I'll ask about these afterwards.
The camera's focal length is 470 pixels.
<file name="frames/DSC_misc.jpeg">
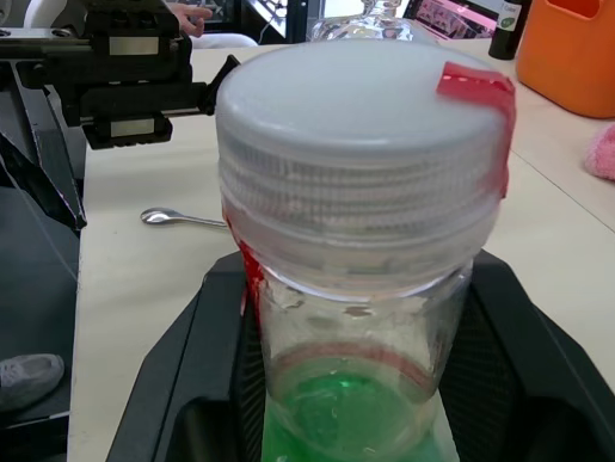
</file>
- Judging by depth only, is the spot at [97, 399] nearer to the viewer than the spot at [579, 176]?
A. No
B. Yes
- B
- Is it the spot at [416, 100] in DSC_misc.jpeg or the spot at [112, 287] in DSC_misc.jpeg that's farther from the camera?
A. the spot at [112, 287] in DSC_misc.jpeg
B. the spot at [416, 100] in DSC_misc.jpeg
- A
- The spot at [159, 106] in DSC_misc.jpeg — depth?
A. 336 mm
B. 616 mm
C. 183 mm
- C
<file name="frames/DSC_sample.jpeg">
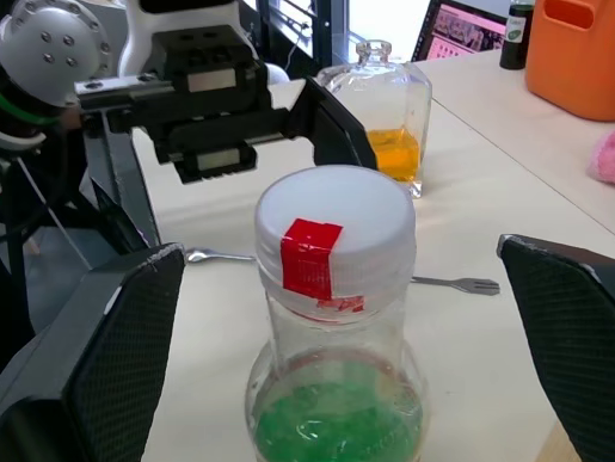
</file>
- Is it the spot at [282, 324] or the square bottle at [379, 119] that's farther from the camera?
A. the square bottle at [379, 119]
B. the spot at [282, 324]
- A
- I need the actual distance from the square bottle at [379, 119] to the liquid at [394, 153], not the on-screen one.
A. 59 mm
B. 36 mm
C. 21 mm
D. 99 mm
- B
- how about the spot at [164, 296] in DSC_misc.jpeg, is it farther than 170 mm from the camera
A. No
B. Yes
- B
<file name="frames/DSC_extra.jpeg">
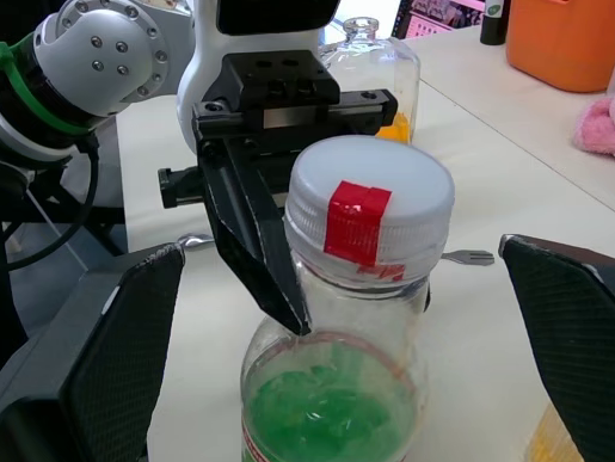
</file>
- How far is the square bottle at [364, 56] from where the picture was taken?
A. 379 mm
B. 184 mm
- A
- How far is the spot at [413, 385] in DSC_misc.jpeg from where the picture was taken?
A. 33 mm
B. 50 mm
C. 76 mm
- C
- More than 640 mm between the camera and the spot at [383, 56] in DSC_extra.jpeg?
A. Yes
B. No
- B
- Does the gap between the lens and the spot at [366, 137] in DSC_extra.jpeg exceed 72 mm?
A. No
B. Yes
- B
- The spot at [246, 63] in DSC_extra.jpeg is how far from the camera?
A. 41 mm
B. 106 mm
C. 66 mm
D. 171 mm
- D
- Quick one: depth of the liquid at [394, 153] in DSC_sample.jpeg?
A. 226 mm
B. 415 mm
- B
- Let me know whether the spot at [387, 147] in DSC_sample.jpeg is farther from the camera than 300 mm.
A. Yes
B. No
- A
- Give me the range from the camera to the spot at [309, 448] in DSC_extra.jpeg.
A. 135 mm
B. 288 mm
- A
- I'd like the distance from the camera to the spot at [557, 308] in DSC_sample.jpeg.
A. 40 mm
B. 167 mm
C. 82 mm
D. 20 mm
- C
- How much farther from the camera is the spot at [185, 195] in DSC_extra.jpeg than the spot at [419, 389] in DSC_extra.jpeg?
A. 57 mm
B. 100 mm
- B
